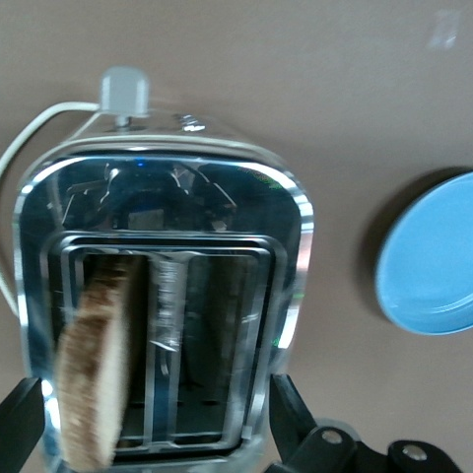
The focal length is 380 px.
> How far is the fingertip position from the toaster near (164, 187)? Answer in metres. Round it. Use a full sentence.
The distance separating the toaster near (164, 187) from the fingertips is 0.09 metres.
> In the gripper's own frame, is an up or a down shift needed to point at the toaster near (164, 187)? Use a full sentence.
For pointing at the toaster near (164, 187), the required vertical shift in the end effector's frame is up.
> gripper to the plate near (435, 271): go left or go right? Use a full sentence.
The lateral correction needed for the plate near (435, 271) is to the right.
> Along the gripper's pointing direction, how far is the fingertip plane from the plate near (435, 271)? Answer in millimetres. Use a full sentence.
The forward offset of the plate near (435, 271) from the gripper's fingertips along the gripper's axis is 268 millimetres.
